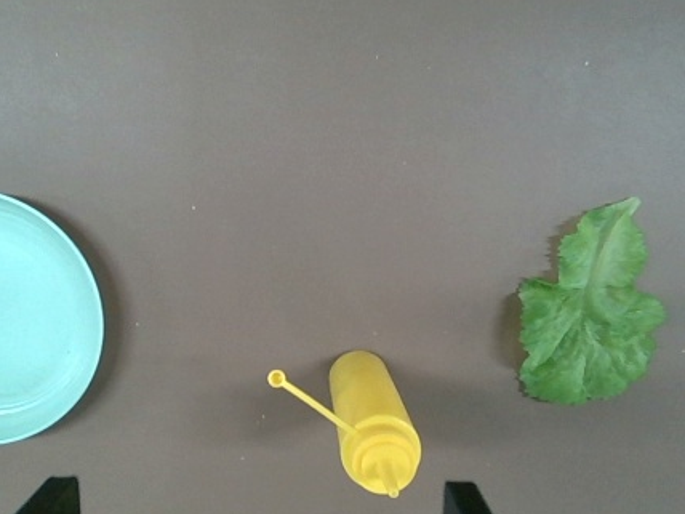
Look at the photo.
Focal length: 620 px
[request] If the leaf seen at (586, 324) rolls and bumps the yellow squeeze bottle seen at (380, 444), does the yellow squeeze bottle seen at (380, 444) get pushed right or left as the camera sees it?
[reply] left
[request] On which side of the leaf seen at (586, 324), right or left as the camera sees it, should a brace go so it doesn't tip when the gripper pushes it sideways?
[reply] right
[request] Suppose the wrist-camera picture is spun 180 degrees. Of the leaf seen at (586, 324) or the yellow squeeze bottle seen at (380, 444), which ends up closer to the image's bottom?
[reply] the leaf
